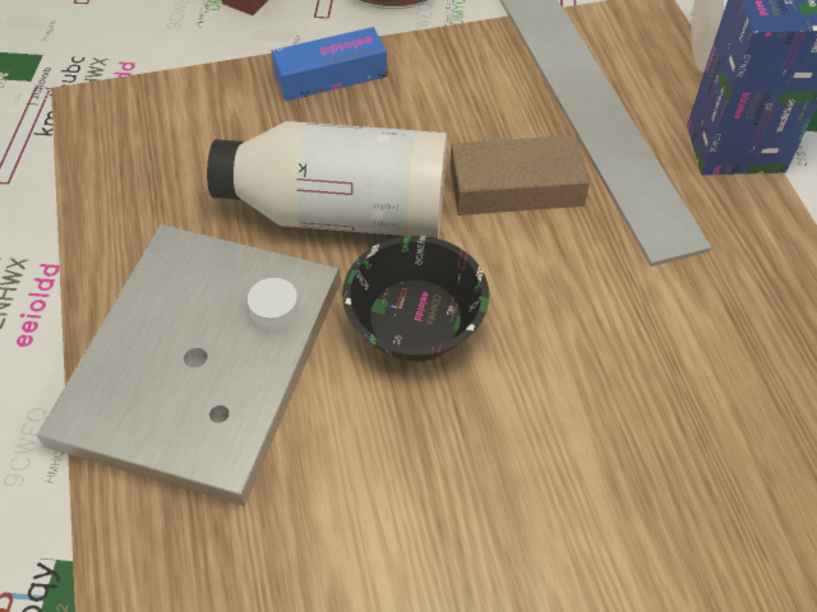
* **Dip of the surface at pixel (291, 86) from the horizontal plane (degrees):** 90
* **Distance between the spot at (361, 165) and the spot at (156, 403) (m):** 0.147
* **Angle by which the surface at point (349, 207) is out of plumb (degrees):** 16
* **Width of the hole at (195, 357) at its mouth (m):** 0.011
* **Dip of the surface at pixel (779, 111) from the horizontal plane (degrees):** 90
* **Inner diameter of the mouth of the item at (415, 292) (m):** 0.062
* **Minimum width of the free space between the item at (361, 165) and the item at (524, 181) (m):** 0.004
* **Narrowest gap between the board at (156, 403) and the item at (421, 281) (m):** 0.013
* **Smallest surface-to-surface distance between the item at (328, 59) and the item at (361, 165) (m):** 0.056
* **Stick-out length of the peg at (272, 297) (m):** 0.010
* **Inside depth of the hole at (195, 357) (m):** 0.008
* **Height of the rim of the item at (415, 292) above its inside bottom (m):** 0.020
